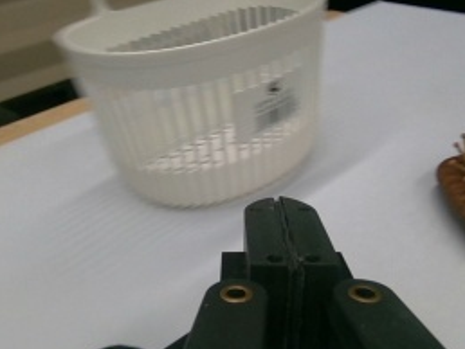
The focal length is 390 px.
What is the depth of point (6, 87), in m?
1.24
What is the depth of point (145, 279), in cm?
20.9
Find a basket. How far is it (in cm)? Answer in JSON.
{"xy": [195, 63], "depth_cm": 18.5}
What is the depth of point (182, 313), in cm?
18.9
